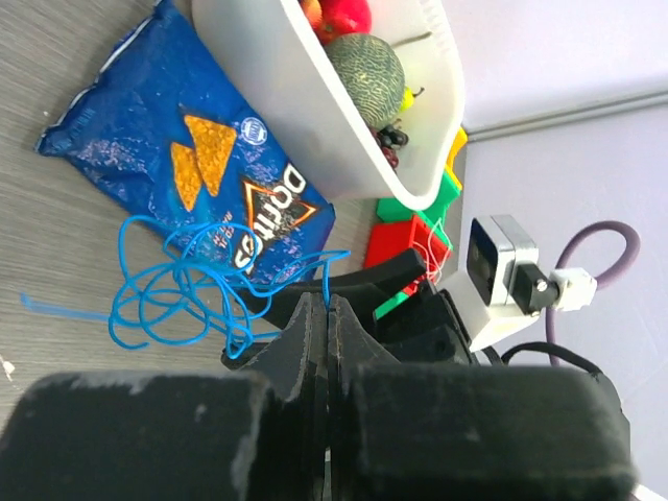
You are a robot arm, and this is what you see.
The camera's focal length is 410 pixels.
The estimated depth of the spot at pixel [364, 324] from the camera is 277 mm.
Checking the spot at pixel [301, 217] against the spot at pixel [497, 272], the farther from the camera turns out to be the spot at pixel [301, 217].
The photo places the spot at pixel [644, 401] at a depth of 704 mm.
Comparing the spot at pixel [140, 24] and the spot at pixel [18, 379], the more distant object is the spot at pixel [140, 24].
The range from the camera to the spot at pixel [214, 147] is 399 mm.
